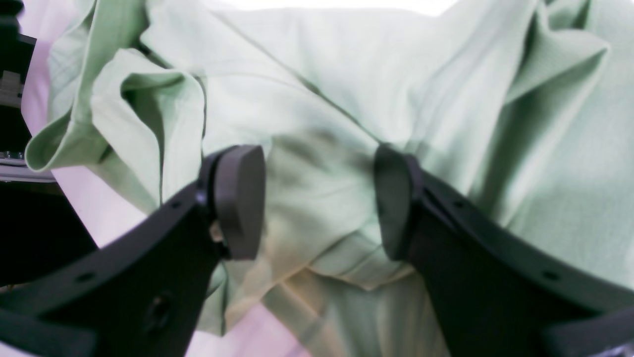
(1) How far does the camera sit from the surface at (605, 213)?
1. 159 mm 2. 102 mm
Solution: 2
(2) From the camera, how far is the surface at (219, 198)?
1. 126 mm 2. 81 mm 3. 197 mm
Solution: 2
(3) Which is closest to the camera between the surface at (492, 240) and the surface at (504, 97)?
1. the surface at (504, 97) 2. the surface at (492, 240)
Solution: 2
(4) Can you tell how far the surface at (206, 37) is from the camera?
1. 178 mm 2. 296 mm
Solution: 1
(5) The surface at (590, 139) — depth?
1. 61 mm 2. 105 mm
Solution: 2
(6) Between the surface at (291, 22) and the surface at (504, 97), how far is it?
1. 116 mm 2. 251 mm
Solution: 1
